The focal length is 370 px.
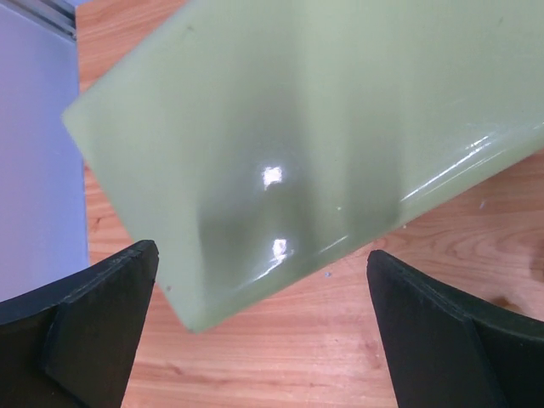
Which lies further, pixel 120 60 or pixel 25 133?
pixel 25 133

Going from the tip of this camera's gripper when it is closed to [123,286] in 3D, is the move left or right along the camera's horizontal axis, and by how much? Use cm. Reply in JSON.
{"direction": "left", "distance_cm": 4.2}

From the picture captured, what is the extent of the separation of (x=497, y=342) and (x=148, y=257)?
0.11 m

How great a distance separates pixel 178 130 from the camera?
0.591ft

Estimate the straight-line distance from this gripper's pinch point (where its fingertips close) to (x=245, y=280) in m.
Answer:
0.04

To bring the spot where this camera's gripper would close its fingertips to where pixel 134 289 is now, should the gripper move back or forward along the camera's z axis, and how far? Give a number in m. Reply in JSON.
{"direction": "back", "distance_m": 0.026}

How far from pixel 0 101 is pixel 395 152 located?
43.1 cm

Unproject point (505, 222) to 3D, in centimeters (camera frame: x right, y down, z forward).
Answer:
(19.3, 1.5, 30.5)

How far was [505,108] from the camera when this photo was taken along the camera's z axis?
0.15 metres

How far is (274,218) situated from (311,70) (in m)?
0.07

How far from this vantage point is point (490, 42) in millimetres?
146

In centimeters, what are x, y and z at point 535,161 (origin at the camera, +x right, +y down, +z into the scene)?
(21.3, -3.5, 30.0)

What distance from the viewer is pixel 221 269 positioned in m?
0.18

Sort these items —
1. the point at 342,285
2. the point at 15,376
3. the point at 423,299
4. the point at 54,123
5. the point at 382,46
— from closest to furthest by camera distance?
the point at 15,376 < the point at 423,299 < the point at 382,46 < the point at 342,285 < the point at 54,123

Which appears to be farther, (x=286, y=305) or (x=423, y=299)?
(x=286, y=305)

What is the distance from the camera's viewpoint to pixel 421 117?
156 mm

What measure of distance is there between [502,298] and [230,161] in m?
0.27

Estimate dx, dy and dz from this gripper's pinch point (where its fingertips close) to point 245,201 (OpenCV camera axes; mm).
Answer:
(-9, -21, 28)

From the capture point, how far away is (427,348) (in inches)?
3.74

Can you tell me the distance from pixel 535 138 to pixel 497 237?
189 millimetres

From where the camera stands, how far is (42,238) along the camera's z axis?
0.42 meters

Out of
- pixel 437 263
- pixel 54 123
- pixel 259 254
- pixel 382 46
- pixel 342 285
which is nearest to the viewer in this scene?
pixel 382 46

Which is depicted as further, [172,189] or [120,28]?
[120,28]

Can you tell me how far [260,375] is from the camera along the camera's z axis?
36.6 cm

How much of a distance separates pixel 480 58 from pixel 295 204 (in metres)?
0.10

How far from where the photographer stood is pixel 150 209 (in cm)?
18.7

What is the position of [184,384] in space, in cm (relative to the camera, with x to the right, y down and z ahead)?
(-9.5, 19.6, 39.2)
